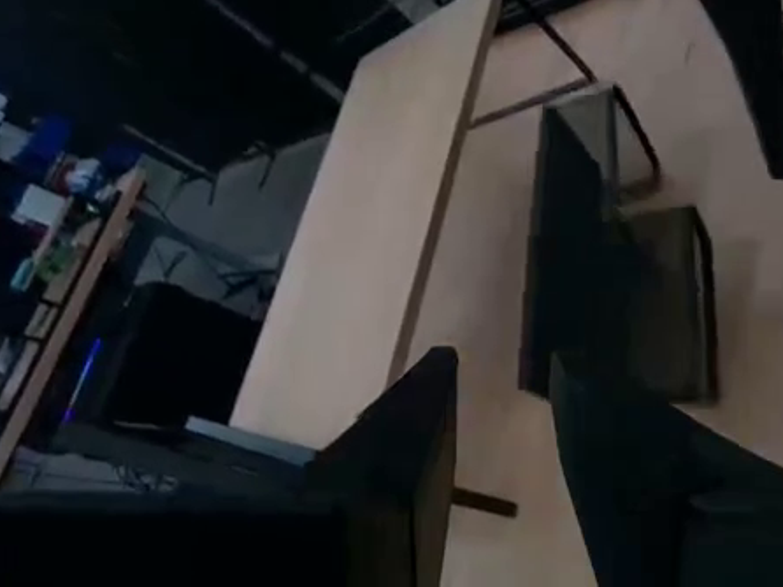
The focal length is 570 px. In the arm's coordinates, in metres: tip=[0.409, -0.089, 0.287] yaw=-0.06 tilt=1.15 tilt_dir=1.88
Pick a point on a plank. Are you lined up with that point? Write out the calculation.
Plank: pixel (329, 357)
Going straight down, the gripper lands: right of the image
Offset right in the image ≈ -0.245 m
Offset up in the image ≈ 0.161 m
Image right, in the arm's axes = (cos(yaw), sin(yaw)) = (cos(-0.06), sin(-0.06)) = (0.998, -0.060)
Image up, in the arm's axes = (-sin(yaw), cos(yaw)) = (0.060, 0.998)
Move = offset right × image right + offset up × image up = -0.245 × (0.998, -0.060) + 0.161 × (0.060, 0.998) = (-0.235, 0.175) m
Target = tip + move = (0.409, -0.089) + (-0.235, 0.175) = (0.174, 0.086) m
Distance to move = √((-0.235)² + 0.175²) = 0.293 m
Lined up (within 0.02 m)? 0.293 ≥ 0.02, so no
